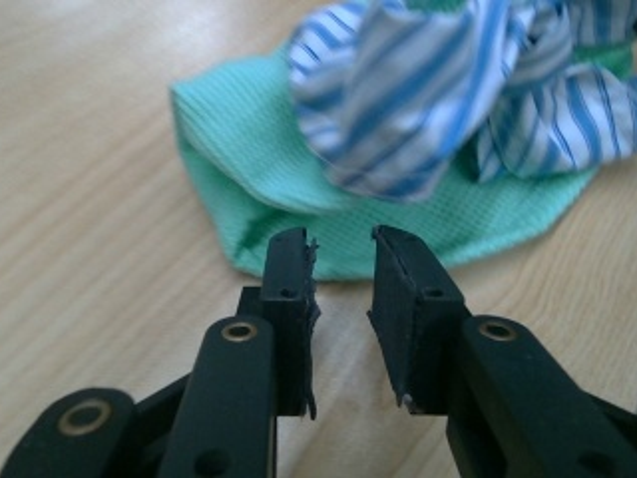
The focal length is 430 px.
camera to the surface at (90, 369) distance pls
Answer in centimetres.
Around 12.3 centimetres.
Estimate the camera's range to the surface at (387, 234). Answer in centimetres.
Around 9.6 centimetres.
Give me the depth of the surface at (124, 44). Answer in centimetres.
Around 19.2 centimetres.
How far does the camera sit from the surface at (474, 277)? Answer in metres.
Around 0.137 metres.
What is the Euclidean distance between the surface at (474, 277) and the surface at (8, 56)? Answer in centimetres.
Around 22.0 centimetres.
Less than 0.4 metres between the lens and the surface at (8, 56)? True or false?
True.
